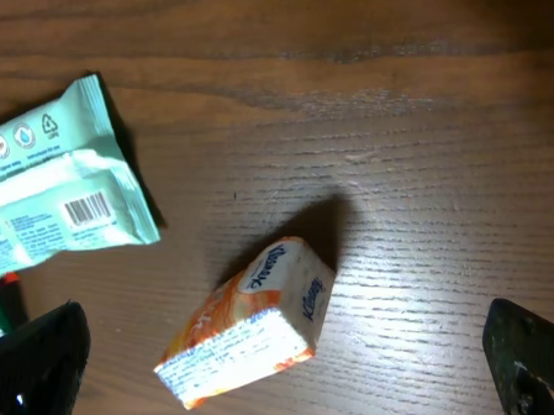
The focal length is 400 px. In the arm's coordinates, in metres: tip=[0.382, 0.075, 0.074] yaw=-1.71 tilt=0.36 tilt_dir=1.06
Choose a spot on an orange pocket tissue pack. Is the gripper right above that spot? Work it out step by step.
Orange pocket tissue pack: pixel (248, 335)
Where the gripper would land: (346, 217)
Error right in the picture ≈ -0.024 m
Error up in the picture ≈ -0.031 m
Picture right, in the arm's axes = (cos(yaw), sin(yaw)) = (cos(-1.71), sin(-1.71)) = (-0.139, -0.990)
Picture up, in the arm's axes = (-sin(yaw), cos(yaw)) = (0.990, -0.139)
Move = error right × picture right + error up × picture up = -0.024 × (-0.139, -0.990) + (-0.031) × (0.990, -0.139) = (-0.027, 0.028) m
Goal = tip + move = (0.382, 0.075) + (-0.027, 0.028) = (0.355, 0.103) m
Length of the move = √((-0.027)² + 0.028²) = 0.039 m
Lined up (within 0.02 m)? 0.039 ≥ 0.02, so no
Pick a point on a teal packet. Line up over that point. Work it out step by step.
Teal packet: pixel (42, 188)
Where the gripper would land: (346, 217)
Error right in the picture ≈ -0.153 m
Error up in the picture ≈ 0.002 m
Picture right, in the arm's axes = (cos(yaw), sin(yaw)) = (cos(-1.71), sin(-1.71)) = (-0.139, -0.990)
Picture up, in the arm's axes = (-sin(yaw), cos(yaw)) = (0.990, -0.139)
Move = error right × picture right + error up × picture up = -0.153 × (-0.139, -0.990) + 0.002 × (0.990, -0.139) = (0.023, 0.151) m
Goal = tip + move = (0.382, 0.075) + (0.023, 0.151) = (0.405, 0.226) m
Length of the move = √(0.023² + 0.151²) = 0.153 m
Lined up already (within 0.02 m)? 0.153 ≥ 0.02, so no
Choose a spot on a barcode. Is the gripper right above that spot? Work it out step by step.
Barcode: pixel (89, 209)
Where the gripper would land: (346, 217)
Error right in the picture ≈ -0.127 m
Error up in the picture ≈ -0.008 m
Picture right, in the arm's axes = (cos(yaw), sin(yaw)) = (cos(-1.71), sin(-1.71)) = (-0.139, -0.990)
Picture up, in the arm's axes = (-sin(yaw), cos(yaw)) = (0.990, -0.139)
Move = error right × picture right + error up × picture up = -0.127 × (-0.139, -0.990) + (-0.008) × (0.990, -0.139) = (0.010, 0.127) m
Goal = tip + move = (0.382, 0.075) + (0.010, 0.127) = (0.392, 0.202) m
Length of the move = √(0.010² + 0.127²) = 0.127 m
Lined up (within 0.02 m)? 0.127 ≥ 0.02, so no
